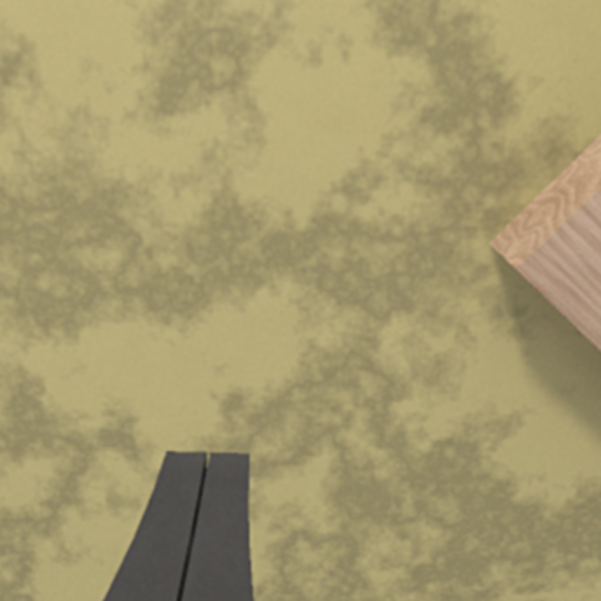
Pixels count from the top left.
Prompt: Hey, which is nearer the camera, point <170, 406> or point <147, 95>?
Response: Point <147, 95>

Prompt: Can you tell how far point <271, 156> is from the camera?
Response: 20.9 cm

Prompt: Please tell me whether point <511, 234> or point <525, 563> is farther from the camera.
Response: Point <525, 563>

